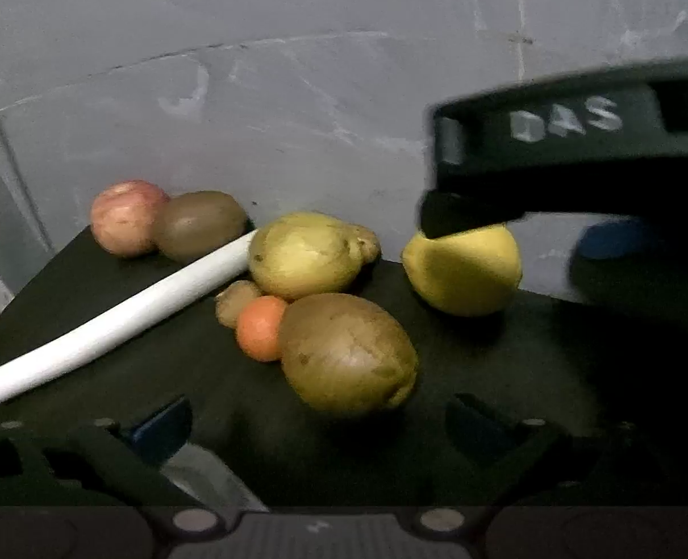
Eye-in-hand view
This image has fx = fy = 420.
[INFO] large brown-green fruit (x, y): (x=348, y=350)
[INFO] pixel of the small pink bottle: Not in view
[INFO] yellow fruit pixel: (x=465, y=271)
[INFO] yellow-green pear (x, y): (x=308, y=254)
